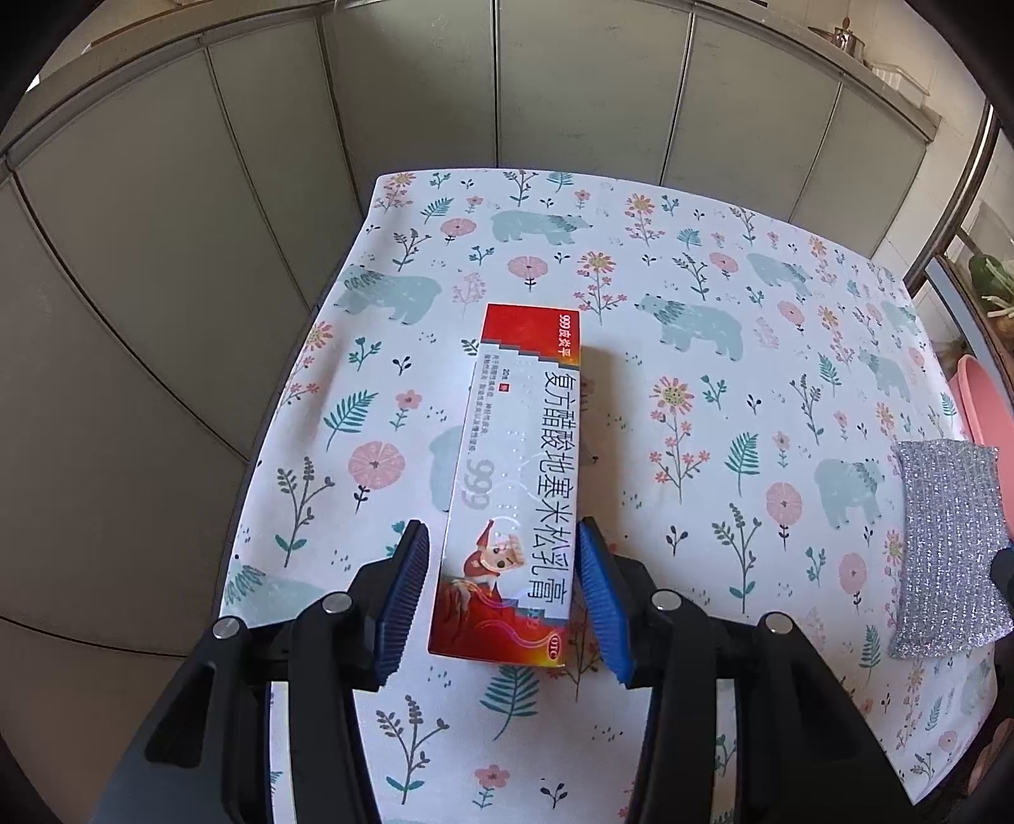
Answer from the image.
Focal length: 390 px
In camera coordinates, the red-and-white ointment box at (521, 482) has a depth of 122 mm.
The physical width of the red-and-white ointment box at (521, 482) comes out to 39 mm.
